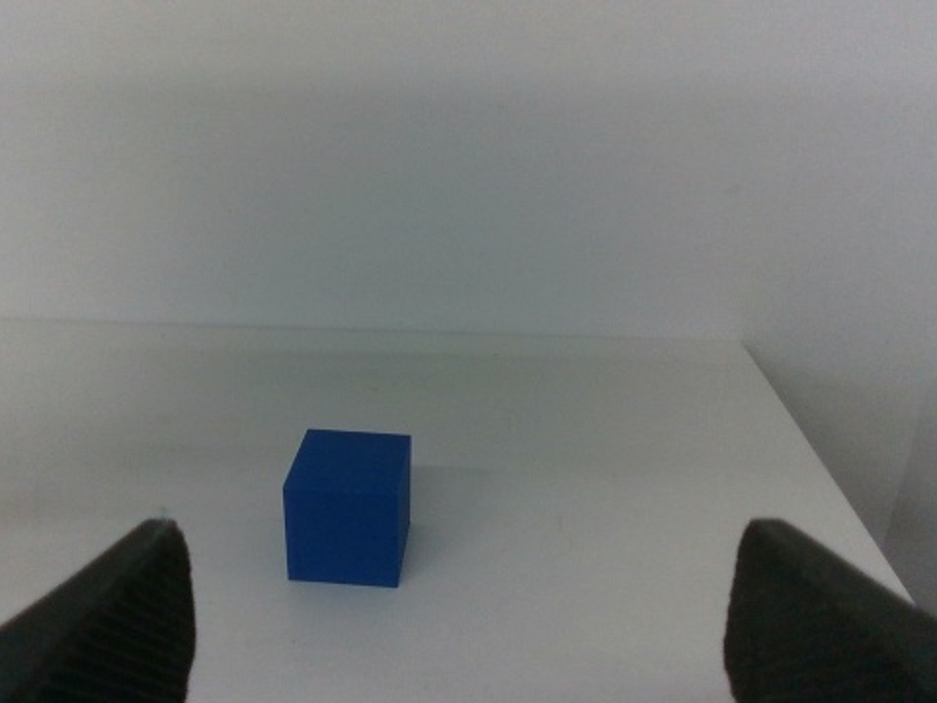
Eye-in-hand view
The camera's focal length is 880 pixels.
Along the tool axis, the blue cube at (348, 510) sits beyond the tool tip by 230 millimetres.
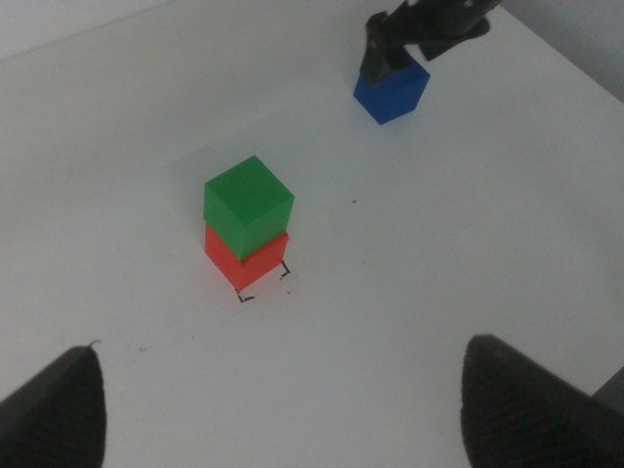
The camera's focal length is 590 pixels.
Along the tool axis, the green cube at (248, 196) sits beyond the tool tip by 316 millimetres.
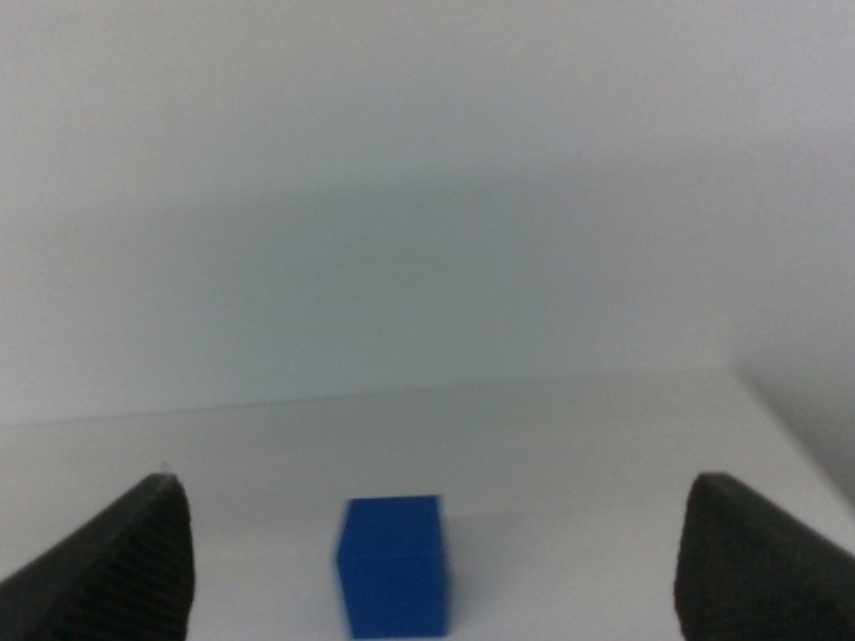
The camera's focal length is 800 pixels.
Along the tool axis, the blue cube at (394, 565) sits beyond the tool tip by 220 millimetres.
